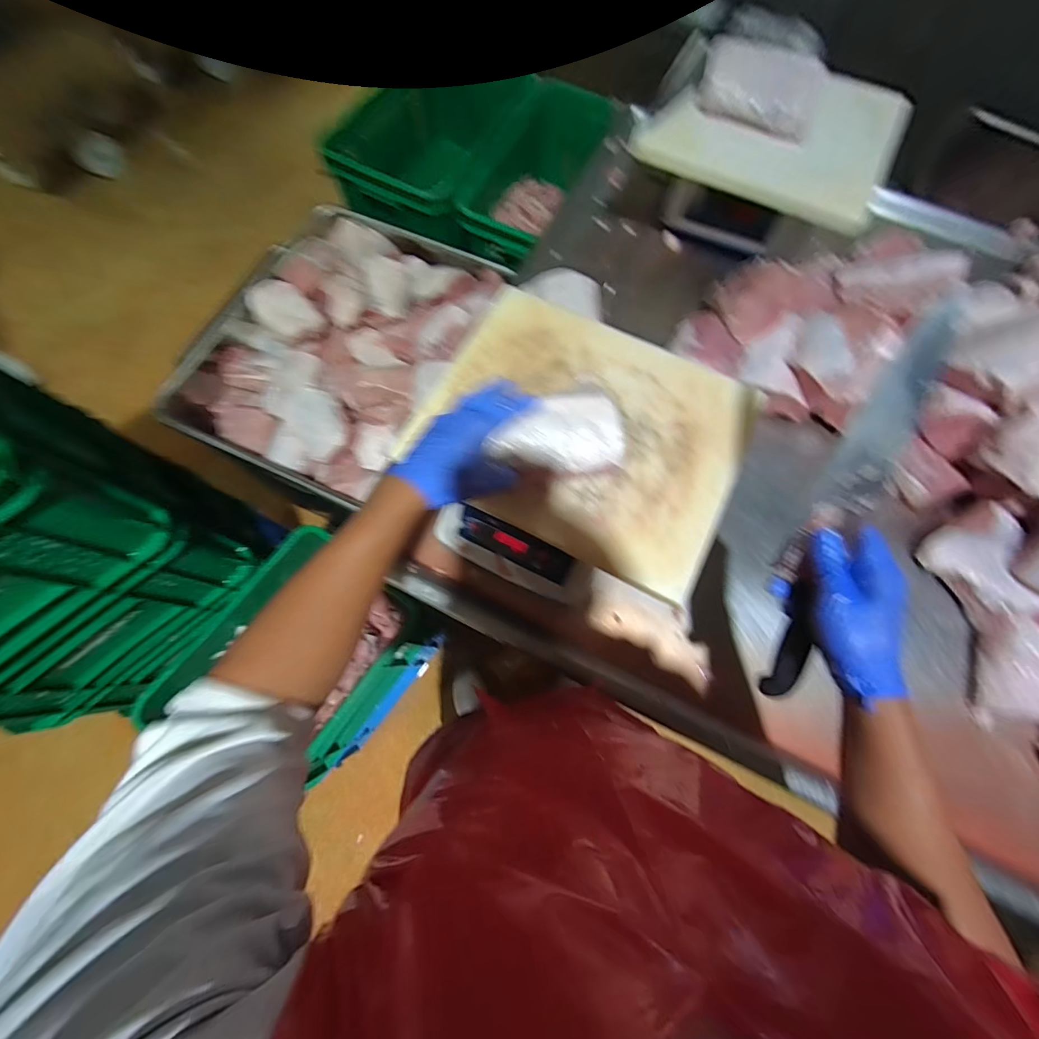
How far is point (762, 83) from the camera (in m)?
0.68
